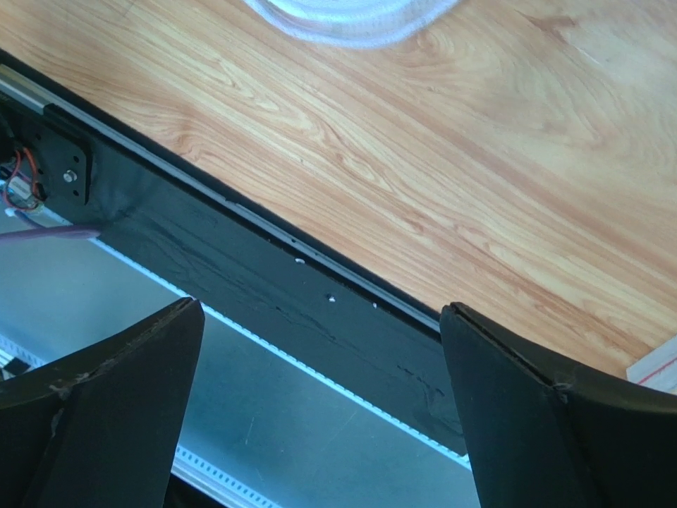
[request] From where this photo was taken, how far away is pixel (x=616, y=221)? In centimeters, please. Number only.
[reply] 27.6
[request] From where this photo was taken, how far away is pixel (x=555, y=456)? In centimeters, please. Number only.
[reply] 7.6
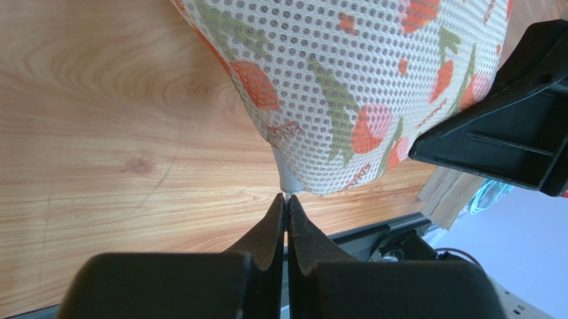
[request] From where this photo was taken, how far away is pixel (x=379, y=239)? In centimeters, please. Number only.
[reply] 49.5
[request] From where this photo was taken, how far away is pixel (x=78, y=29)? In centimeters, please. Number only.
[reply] 11.4
